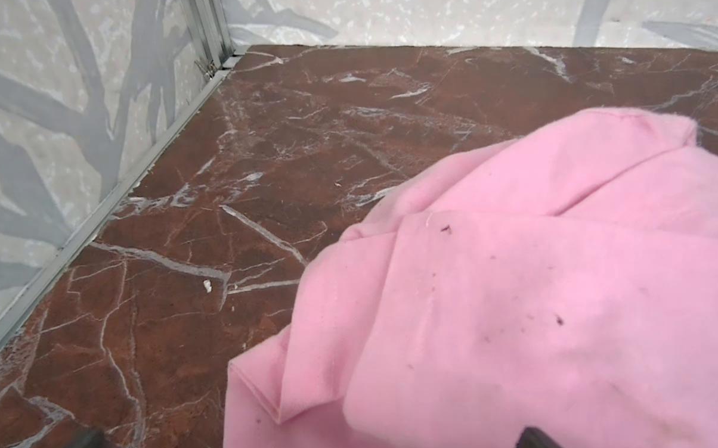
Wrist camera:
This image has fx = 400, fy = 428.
Q: Check: pixel (118,143) nearer than 79 centimeters to camera? Yes or no?
A: Yes.
Q: Pixel (631,71) or pixel (188,267), farther from camera?
A: pixel (631,71)
Q: Of pixel (56,61) and pixel (319,71), which sits deeper in the scene?
A: Pixel (319,71) is further.
Q: How far apart, point to point, are pixel (188,267) and pixel (631,71)?
A: About 36.3 centimeters apart.
